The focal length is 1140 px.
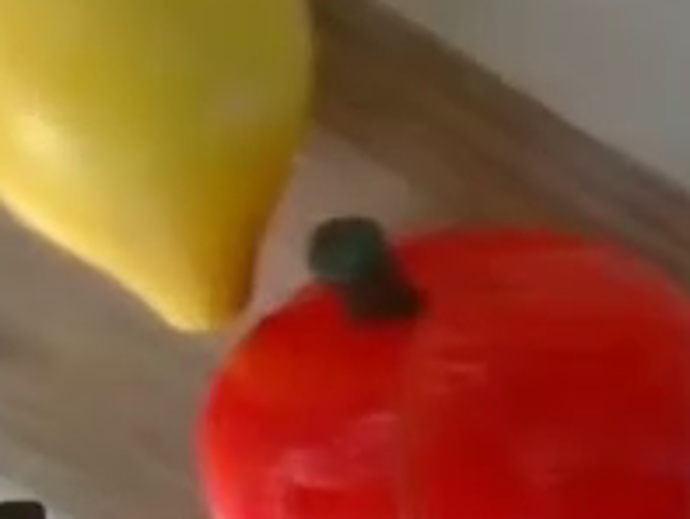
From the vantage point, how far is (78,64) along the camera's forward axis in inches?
4.57

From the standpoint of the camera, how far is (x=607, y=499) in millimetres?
112

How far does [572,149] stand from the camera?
153 mm

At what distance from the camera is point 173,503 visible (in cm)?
16.7

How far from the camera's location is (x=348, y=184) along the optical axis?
0.157 meters

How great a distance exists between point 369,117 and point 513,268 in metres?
0.040

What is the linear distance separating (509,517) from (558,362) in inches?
0.64

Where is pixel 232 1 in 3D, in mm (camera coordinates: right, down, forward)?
(-12, -27, 121)

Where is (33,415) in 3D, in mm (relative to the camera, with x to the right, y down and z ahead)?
(-46, 23, 167)

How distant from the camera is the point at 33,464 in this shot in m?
0.168

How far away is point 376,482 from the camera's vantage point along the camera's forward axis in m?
0.113

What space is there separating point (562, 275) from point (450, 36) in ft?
0.144

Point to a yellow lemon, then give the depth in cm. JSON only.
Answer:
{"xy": [120, 40], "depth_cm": 11.7}

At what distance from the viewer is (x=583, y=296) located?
0.120 metres

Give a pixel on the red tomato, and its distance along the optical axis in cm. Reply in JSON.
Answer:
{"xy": [464, 468], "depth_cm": 11.1}

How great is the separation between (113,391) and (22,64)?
62 millimetres
